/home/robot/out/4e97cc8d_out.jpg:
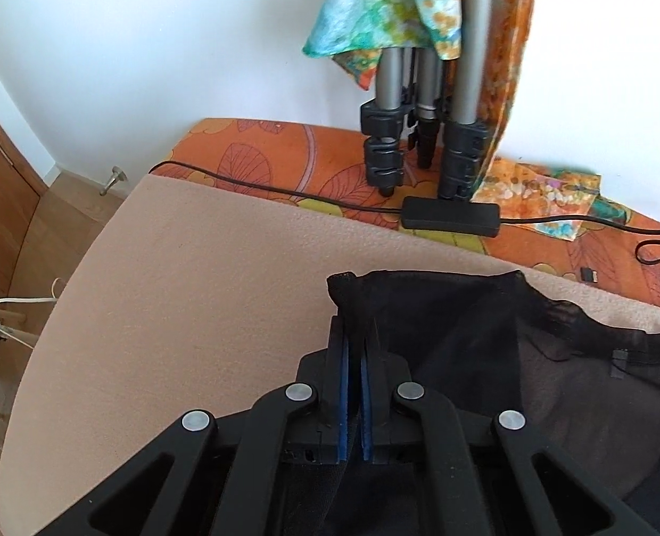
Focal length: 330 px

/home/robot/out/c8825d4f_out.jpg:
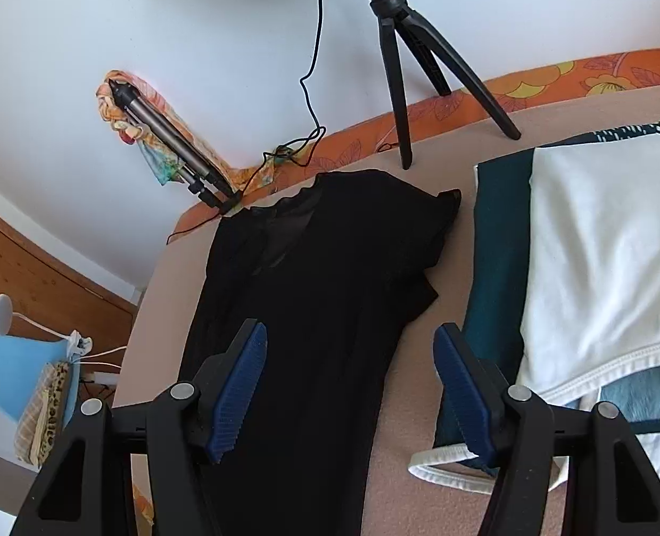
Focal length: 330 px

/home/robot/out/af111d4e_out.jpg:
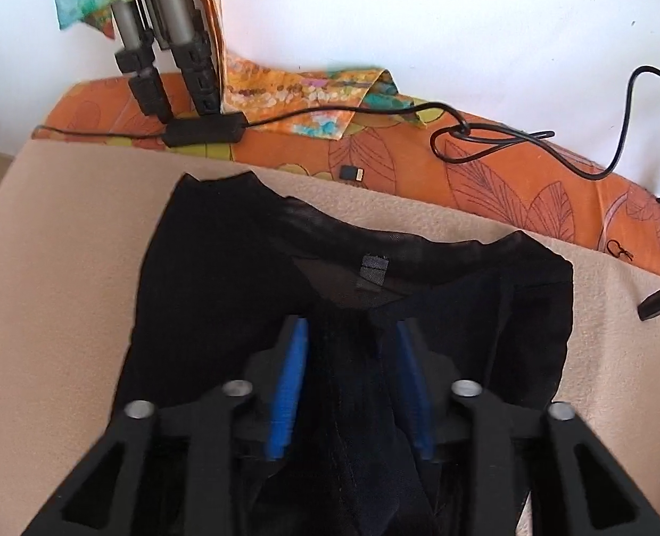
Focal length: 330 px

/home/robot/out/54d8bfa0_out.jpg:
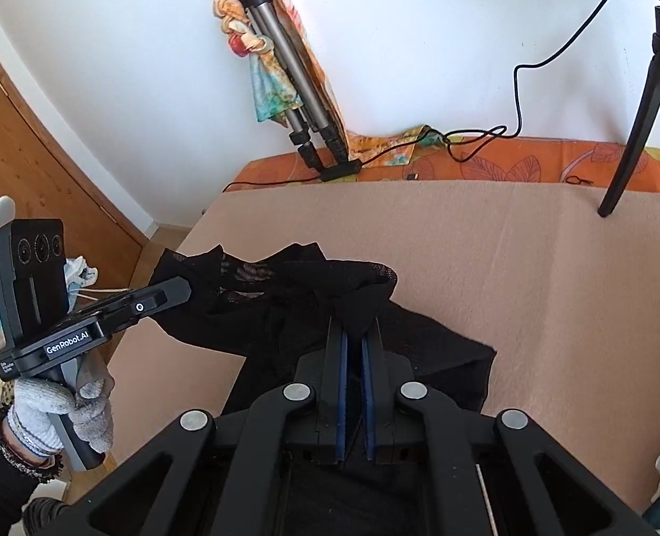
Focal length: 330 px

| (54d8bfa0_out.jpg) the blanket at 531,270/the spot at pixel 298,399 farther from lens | blanket at 531,270 |
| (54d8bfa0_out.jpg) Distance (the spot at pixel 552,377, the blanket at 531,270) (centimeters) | 9.7 |
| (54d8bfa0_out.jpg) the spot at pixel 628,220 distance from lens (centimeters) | 21.1 |
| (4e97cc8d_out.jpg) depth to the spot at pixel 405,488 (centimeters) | 12.5 |
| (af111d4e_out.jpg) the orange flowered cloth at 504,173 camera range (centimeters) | 19.1 |
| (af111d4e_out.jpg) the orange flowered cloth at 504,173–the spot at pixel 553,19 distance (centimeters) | 11.0 |
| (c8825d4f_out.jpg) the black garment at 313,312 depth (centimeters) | 31.0 |
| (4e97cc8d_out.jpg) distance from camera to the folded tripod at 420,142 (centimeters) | 21.3 |
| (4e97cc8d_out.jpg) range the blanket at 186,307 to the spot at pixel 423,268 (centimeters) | 16.6 |
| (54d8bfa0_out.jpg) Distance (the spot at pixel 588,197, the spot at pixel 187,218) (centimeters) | 134.8 |
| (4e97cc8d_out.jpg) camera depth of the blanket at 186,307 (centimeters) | 22.0 |
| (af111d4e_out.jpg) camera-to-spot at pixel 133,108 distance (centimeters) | 24.0 |
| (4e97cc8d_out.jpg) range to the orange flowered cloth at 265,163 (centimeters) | 28.0 |
